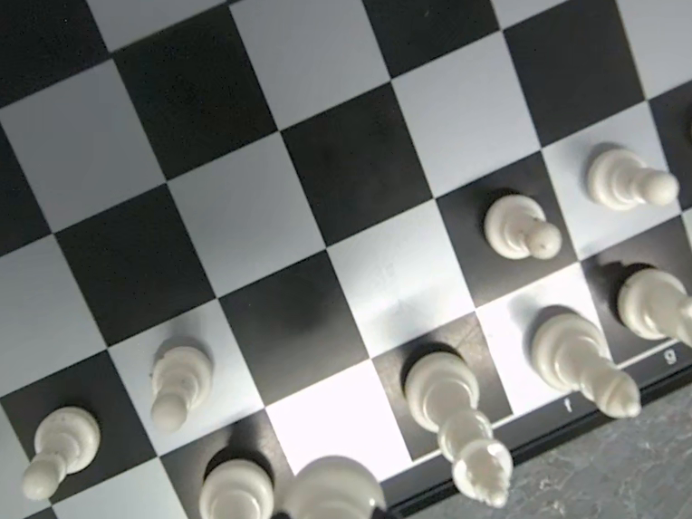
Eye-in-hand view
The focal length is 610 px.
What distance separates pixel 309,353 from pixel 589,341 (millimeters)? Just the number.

75

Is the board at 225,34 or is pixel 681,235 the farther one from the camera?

pixel 681,235

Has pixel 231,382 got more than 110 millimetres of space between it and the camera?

Yes.

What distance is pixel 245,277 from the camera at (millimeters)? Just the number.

163

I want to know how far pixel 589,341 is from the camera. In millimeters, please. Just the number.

165

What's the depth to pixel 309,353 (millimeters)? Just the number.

169

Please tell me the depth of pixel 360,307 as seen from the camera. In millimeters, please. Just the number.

168

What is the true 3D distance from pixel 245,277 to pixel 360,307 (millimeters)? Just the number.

32

